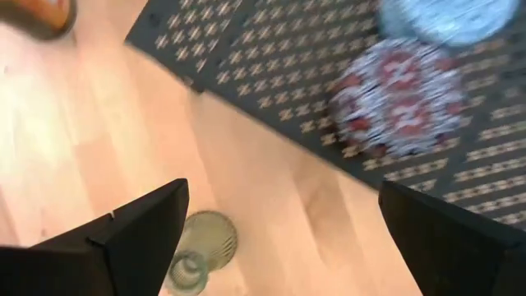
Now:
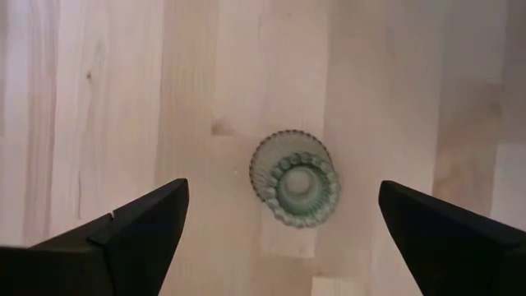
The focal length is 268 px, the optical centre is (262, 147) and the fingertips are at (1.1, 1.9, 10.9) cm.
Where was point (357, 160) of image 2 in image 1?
[248, 215]
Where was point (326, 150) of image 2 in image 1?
[226, 217]
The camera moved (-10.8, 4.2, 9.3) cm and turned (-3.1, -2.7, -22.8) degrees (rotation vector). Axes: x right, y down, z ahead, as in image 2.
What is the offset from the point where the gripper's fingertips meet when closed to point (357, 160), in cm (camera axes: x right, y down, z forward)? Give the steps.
Same point in image 1: (248, 215)
Lens distortion: small
Corrected for the turn = (248, 215) rotated by (3.1, 2.7, 22.8) degrees = (238, 192)
Shift in x = 238 - 357 = -119 px
Pixels from centre = 238 - 262 = -24 px
Depth = (focal length * move right - pixels from centre * move ahead) / shift = (268 * (-10.8) - (-24) * 9.3) / (-119) = (-2894.4 - (-223.2)) / (-119) = -2671.2 / (-119) = 22.4 cm
Right of the camera = (x - centre x) * depth / focal length = (357 - 262) * 22.4 / 268 = 7.9 cm
Down from the camera = (y - centre y) * depth / focal length = (160 - 147) * 22.4 / 268 = 1.1 cm
From the fingertips = (right, down, depth) - fingertips = (7.9, 1.1, 22.4) - (1.1, 1.9, 10.9) = (6.8, -0.8, 11.5) cm
Between the fingers? no
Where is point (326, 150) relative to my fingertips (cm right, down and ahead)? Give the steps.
Same point in image 1: (226, 217)
Lens distortion: small
Corrected for the turn = (226, 217) rotated by (3.1, 2.7, 22.8) degrees = (218, 185)
Shift in x = 218 - 326 = -108 px
Pixels from centre = 218 - 262 = -44 px
Depth = (focal length * move right - pixels from centre * move ahead) / shift = (268 * (-10.8) - (-44) * 9.3) / (-108) = (-2894.4 - (-409.2)) / (-108) = -2485.2 / (-108) = 23.0 cm
Right of the camera = (x - centre x) * depth / focal length = (326 - 262) * 23.0 / 268 = 5.5 cm
Down from the camera = (y - centre y) * depth / focal length = (150 - 147) * 23.0 / 268 = 0.3 cm
From the fingertips = (right, down, depth) - fingertips = (5.5, 0.3, 23.0) - (1.1, 1.9, 10.9) = (4.4, -1.6, 12.1) cm
Between the fingers? no
